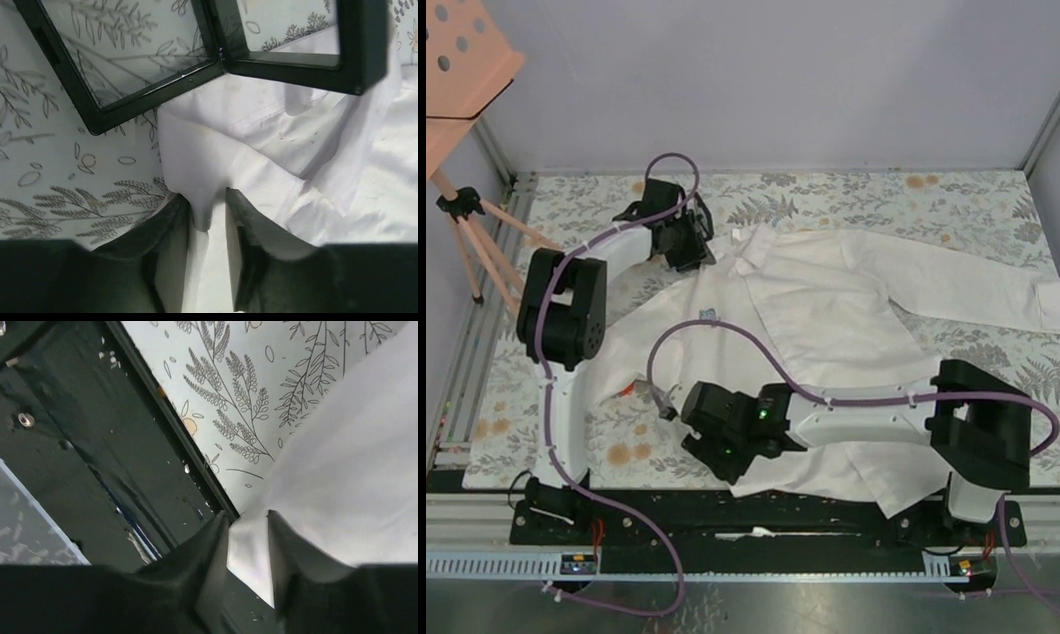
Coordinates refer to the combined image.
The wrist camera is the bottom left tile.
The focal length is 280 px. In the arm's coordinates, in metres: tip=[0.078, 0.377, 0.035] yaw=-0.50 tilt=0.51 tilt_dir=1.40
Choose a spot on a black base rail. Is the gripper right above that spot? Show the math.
Black base rail: at (67, 419)
Where the gripper would land: (256, 492)
Gap right in the image: about -0.118 m
Gap up in the image: about 0.044 m
Image right, in the arm's axes = (cos(yaw), sin(yaw)) = (cos(-0.50), sin(-0.50)) = (0.878, -0.479)
Image up, in the arm's axes = (-sin(yaw), cos(yaw)) = (0.479, 0.878)
Move = gap right * image right + gap up * image up = -0.118 * (0.878, -0.479) + 0.044 * (0.479, 0.878) = (-0.083, 0.095) m
Target = tip + move = (0.078, 0.377) + (-0.083, 0.095) = (-0.005, 0.472) m
Distance to move = sqrt((-0.083)^2 + 0.095^2) = 0.126 m
Lined up (within 0.02 m)? 0.126 >= 0.02, so no
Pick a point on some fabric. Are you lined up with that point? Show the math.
Fabric: at (394, 451)
Where the gripper would land: (256, 492)
Gap right in the image: about 0.073 m
Gap up in the image: about 0.031 m
Image right, in the arm's axes = (cos(yaw), sin(yaw)) = (cos(-0.50), sin(-0.50)) = (0.878, -0.479)
Image up, in the arm's axes = (-sin(yaw), cos(yaw)) = (0.479, 0.878)
Move = gap right * image right + gap up * image up = 0.073 * (0.878, -0.479) + 0.031 * (0.479, 0.878) = (0.079, -0.008) m
Target = tip + move = (0.078, 0.377) + (0.079, -0.008) = (0.157, 0.369) m
Distance to move = sqrt(0.079^2 + (-0.008)^2) = 0.079 m
Lined up (within 0.02 m)? 0.079 >= 0.02, so no
